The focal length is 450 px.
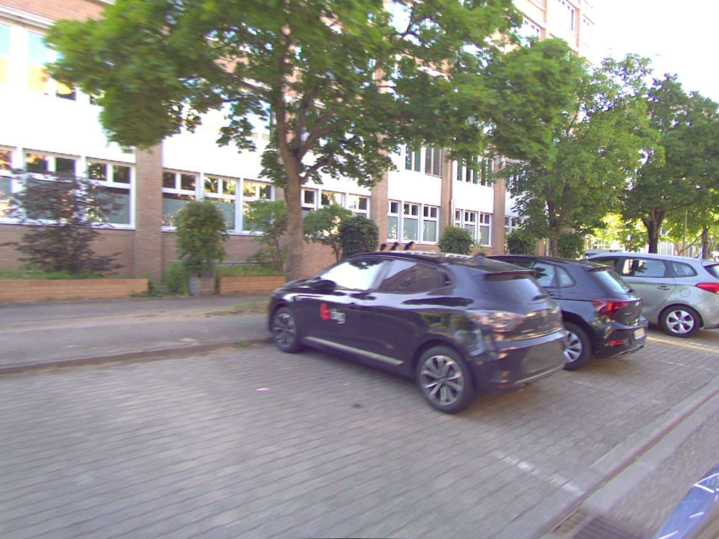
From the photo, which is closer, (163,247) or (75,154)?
(75,154)

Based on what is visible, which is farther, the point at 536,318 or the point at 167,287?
the point at 167,287

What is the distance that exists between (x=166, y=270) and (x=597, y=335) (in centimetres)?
1141

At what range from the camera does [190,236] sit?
36.2ft

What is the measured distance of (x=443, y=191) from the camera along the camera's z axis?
25823 millimetres

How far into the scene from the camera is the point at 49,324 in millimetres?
6781

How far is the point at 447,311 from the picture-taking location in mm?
4177

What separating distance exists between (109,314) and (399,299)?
592cm

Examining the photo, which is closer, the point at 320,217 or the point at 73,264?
the point at 73,264

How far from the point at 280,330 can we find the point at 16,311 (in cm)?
549

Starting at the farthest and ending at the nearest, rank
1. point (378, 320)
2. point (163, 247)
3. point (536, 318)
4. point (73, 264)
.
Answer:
point (163, 247) > point (73, 264) > point (378, 320) > point (536, 318)

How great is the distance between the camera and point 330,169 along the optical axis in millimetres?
12519

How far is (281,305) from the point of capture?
628 cm

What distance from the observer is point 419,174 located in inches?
965

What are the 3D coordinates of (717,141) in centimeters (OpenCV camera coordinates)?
(1683, -579, 2122)

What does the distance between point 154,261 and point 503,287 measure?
13833mm

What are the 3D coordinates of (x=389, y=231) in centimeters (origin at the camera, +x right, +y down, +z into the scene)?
(161, -192, 2356)

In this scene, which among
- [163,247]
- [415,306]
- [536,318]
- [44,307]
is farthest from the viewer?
[163,247]

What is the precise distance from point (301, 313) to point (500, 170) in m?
13.6

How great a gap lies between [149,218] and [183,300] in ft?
19.9

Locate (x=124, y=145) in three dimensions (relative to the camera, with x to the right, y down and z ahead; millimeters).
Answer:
(-3897, -1973, 7311)

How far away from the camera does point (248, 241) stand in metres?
17.9

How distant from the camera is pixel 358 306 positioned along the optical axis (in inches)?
199
